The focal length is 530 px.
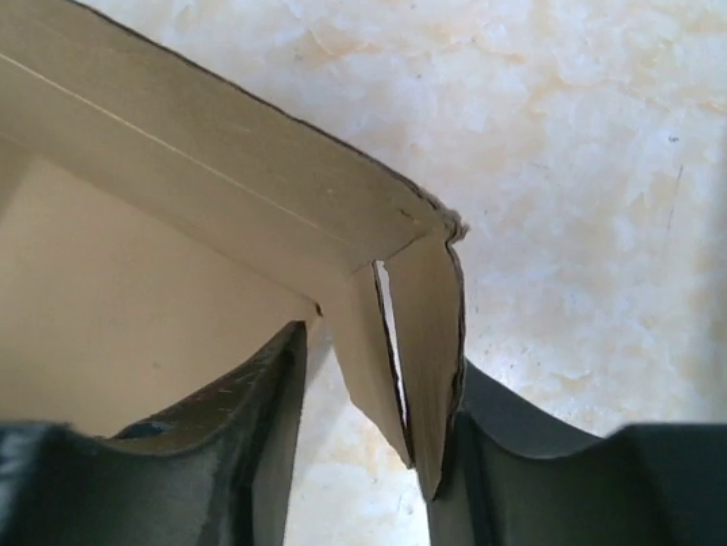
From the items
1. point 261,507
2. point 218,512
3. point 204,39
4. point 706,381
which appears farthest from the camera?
point 204,39

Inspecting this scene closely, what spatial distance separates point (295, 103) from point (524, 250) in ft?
0.626

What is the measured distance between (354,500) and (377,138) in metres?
0.249

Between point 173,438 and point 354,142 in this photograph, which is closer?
point 173,438

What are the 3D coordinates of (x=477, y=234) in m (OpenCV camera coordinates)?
(0.078, -0.027, 0.363)

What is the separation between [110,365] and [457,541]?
0.328 m

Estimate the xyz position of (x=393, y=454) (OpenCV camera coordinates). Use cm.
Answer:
(2.1, 12.3, 36.0)

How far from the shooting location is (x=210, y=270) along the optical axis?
36.1cm

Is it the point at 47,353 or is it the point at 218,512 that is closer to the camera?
the point at 218,512

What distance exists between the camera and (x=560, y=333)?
35.8 cm

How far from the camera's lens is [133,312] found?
1.164ft

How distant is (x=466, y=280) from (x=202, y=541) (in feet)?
1.033

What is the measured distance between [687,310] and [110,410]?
1.298 ft

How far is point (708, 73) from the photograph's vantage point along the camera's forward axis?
1.180 ft

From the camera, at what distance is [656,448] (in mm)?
35

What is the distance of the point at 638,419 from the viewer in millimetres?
353

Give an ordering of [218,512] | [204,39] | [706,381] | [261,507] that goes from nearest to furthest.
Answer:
[218,512] → [261,507] → [706,381] → [204,39]

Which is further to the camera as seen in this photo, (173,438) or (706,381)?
(706,381)

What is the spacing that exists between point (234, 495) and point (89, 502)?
0.033 meters

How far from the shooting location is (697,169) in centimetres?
35.7

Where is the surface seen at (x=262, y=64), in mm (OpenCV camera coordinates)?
(-72, -150, 377)

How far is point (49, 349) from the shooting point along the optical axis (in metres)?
0.361

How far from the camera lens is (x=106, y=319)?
355 mm
